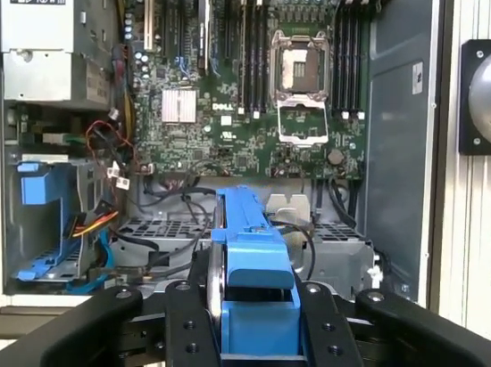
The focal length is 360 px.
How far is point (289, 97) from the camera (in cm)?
46.4
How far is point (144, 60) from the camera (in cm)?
46.2
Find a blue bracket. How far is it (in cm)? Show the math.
Position in the image: (258, 329)
Edges: (225, 274), (291, 268)
Span in the image = sqrt((291 - 225)^2 + (274 - 268)^2) = 66 px
Physical span: about 1.9 cm
Distance = focal length * physical span / span in the image = 360 * 1.9 / 66 = 10.4 cm
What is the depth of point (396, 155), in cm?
39.0
